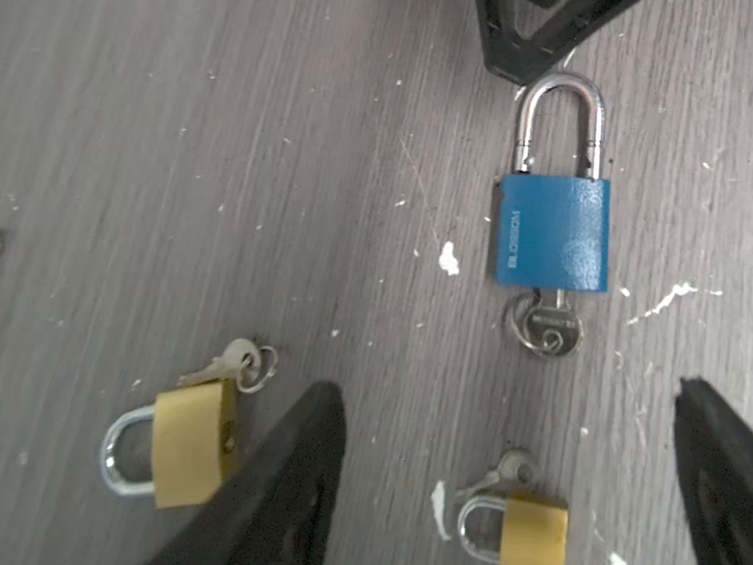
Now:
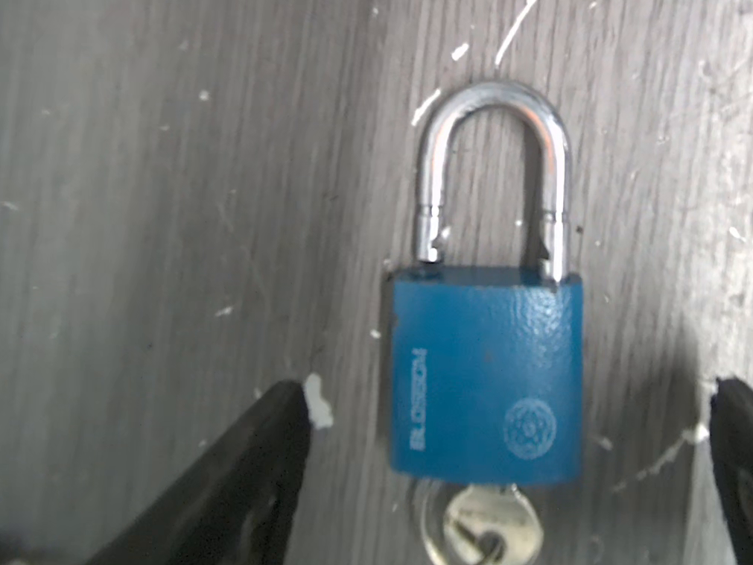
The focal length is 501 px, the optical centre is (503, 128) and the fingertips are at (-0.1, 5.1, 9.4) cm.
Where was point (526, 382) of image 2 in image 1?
[575, 230]
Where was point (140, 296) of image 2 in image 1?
[353, 193]
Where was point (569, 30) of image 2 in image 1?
[607, 48]
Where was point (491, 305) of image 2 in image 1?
[557, 187]
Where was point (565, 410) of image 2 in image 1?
[598, 249]
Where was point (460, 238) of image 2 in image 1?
[540, 163]
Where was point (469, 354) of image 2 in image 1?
[544, 214]
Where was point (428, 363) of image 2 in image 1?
[520, 219]
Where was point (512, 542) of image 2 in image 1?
[566, 338]
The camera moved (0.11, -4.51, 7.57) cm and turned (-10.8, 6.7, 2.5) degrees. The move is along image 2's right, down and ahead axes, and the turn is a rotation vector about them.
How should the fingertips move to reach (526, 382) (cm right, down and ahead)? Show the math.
Match in image 1: (575, 230)
Lens distortion: small
With the camera's turn undone = (575, 230) rotated by (10.8, -6.7, -2.5) degrees = (517, 132)
Disparity in y = 132 - 382 = -250 px
Pixels from centre = 132 - 128 = 4 px
Depth = (focal length · move down - pixels from centre · move ahead) / disparity = (501 · (-4.51) - 4 · 7.57) / (-250) = (-2259.51 - 30.28) / (-250) = -2289.79 / (-250) = 9.2 cm
Right of the camera ≈ 0.4 cm
Down from the camera ≈ 4.3 cm
Offset = (right, down, depth) - fingertips = (0.4, 4.3, 9.2) - (-0.1, 5.1, 9.4) = (0.5, -0.8, -0.2) cm
Between the fingers? yes
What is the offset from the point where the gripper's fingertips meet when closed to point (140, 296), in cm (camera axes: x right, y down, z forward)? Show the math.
Match in image 1: (353, 193)
Lens distortion: small
With the camera's turn undone = (353, 193) rotated by (10.8, -6.7, -2.5) degrees = (289, 107)
Disparity in y = 107 - 296 = -189 px
Pixels from centre = 107 - 128 = -21 px
Depth = (focal length · move down - pixels from centre · move ahead) / disparity = (501 · (-4.51) - (-21) · 7.57) / (-189) = (-2259.51 - (-158.97)) / (-189) = -2100.54 / (-189) = 11.1 cm
Right of the camera ≈ -8.1 cm
Down from the camera ≈ 3.5 cm
Offset = (right, down, depth) - fingertips = (-8.1, 3.5, 11.1) - (-0.1, 5.1, 9.4) = (-8.0, -1.6, 1.7) cm
Between the fingers? no
